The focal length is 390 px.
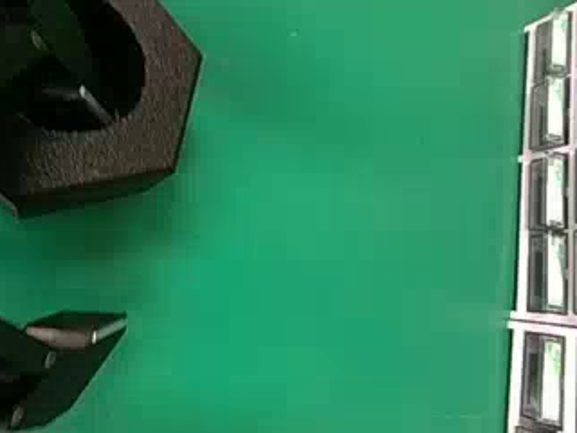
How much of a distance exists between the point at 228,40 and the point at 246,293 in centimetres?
16.4

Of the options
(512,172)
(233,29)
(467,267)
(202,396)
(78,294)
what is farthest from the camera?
(512,172)

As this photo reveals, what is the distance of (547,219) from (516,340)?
116 millimetres

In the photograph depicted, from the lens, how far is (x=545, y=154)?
37.6cm

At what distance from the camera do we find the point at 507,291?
1.214 feet

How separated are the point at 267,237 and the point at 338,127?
0.337 ft

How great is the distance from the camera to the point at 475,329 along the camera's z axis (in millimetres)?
344

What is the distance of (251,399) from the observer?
0.787 feet

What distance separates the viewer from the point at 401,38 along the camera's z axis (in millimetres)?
334

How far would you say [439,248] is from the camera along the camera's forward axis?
0.333 m

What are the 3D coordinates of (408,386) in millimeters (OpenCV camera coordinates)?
(94, 134, 301)

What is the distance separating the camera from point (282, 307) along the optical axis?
0.841 feet

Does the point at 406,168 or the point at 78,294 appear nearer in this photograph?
the point at 78,294

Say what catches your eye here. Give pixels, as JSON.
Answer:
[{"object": "nut", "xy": [155, 118]}]

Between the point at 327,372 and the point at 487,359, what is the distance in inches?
6.86

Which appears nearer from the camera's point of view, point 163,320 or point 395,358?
point 163,320

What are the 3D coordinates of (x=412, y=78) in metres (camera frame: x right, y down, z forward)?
(0.108, -0.120, 0.338)

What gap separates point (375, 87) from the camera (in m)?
0.316
